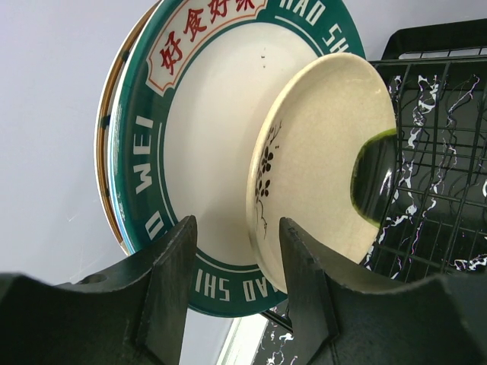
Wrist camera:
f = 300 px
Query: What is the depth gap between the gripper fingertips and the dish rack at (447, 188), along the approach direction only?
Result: 16.8 cm.
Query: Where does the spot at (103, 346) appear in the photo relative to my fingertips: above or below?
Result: Below.
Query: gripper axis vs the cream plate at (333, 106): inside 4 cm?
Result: No.
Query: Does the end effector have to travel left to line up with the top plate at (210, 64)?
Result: Yes.
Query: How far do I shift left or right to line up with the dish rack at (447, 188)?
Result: Right: 26.8 cm.
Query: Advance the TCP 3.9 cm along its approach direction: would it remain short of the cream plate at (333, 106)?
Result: Yes.
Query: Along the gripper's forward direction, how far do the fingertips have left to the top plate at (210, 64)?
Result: 5.0 cm.
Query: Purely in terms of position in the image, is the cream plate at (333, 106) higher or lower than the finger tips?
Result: Higher.
